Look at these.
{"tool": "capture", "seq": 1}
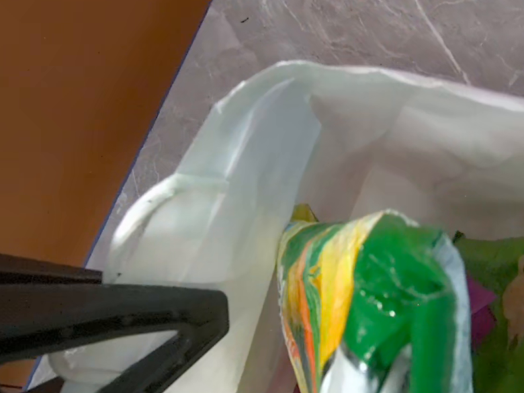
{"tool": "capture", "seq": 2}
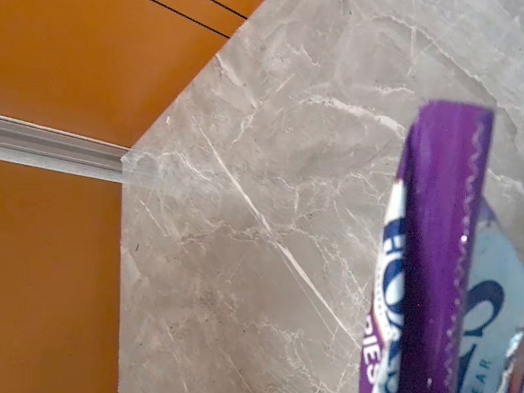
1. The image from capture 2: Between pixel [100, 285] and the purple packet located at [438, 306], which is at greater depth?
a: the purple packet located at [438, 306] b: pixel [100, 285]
b
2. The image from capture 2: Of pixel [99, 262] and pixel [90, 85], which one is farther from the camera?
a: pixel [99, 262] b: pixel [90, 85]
a
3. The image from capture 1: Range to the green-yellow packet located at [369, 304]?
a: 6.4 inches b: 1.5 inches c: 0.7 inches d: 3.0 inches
d
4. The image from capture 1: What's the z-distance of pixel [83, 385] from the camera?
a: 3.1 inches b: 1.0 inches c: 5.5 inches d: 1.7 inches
c
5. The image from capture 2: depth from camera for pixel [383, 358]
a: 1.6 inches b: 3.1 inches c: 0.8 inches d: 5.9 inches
b
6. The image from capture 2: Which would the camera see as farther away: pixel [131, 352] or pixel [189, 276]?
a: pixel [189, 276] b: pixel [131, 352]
b
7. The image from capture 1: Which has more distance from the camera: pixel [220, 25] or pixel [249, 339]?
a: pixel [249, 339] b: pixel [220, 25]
b
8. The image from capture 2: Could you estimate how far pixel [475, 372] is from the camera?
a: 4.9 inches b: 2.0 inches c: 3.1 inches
c
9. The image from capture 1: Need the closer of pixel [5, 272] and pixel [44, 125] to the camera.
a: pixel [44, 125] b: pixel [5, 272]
b
